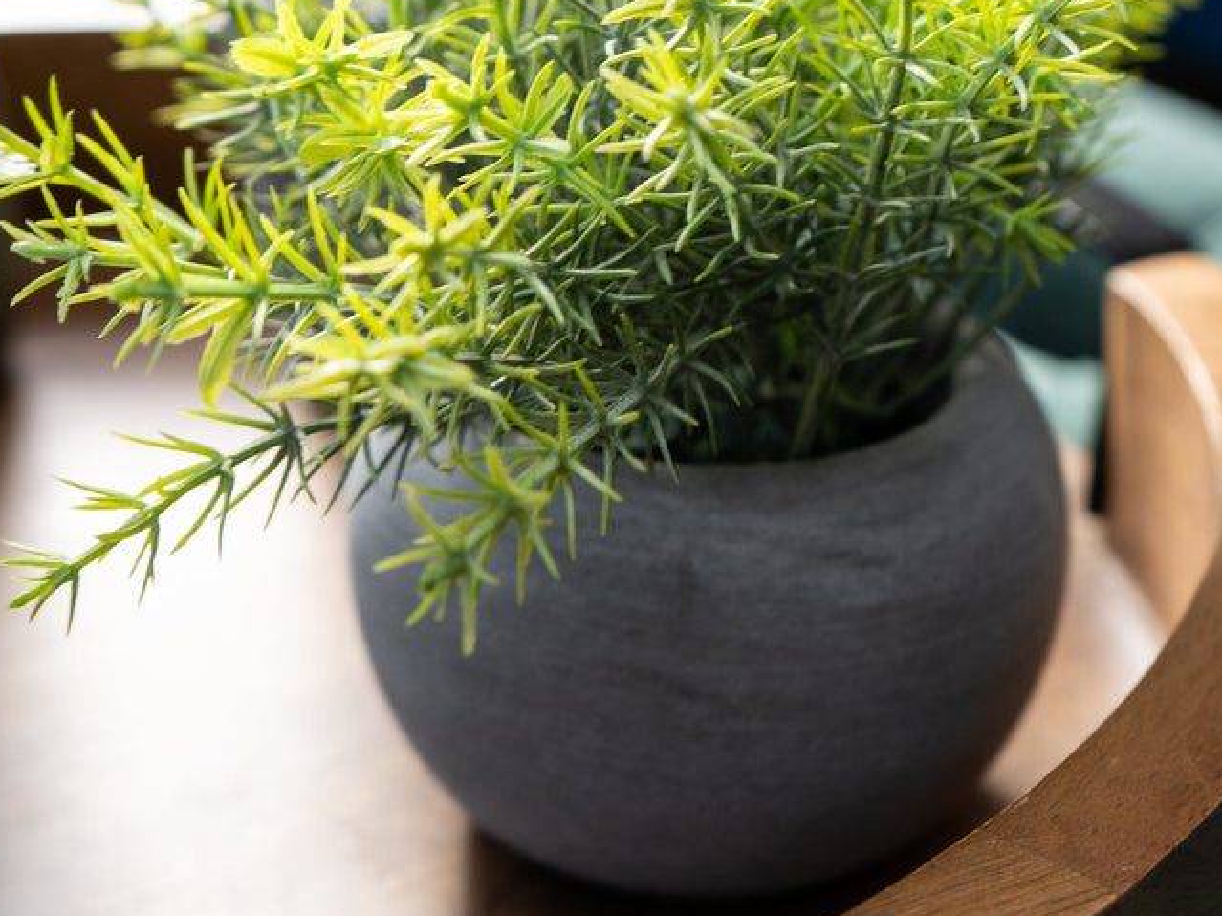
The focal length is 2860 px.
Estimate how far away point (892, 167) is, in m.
0.398
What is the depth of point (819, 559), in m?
0.421
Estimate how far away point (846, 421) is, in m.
0.459
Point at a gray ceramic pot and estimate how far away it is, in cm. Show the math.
Position in the image: (746, 653)
Edge pixels: (423, 756), (1062, 549)
Size in the image = √((1062 - 423)² + (756 - 549)²) = 672 px
Actual size ≈ 10.1 cm
Distance = focal length · actual size / size in the image = 2860 · 10.1 / 672 = 43.0 cm
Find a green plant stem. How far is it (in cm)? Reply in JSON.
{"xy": [874, 174], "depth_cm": 39.1}
